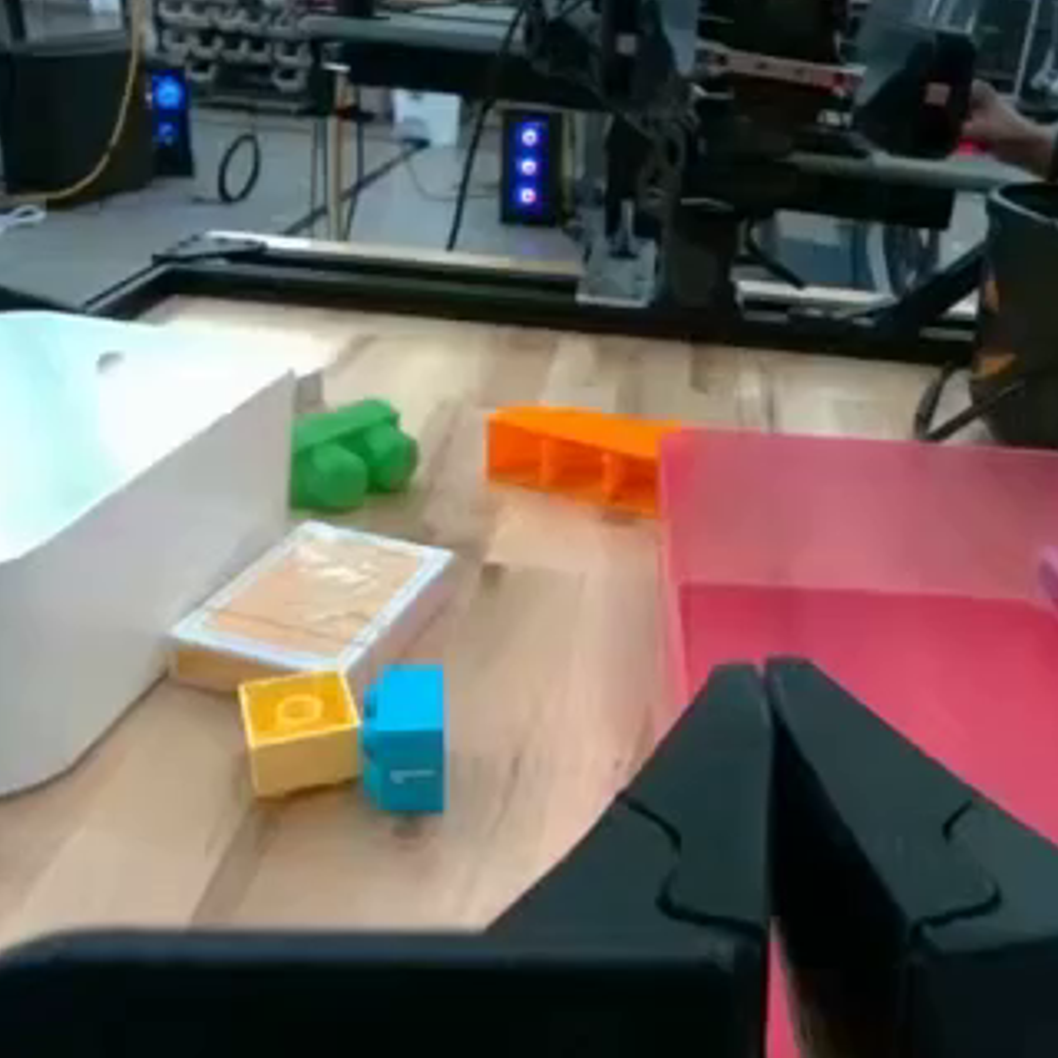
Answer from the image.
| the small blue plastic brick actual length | 4 cm |
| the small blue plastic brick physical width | 2 cm |
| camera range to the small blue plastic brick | 31 cm |
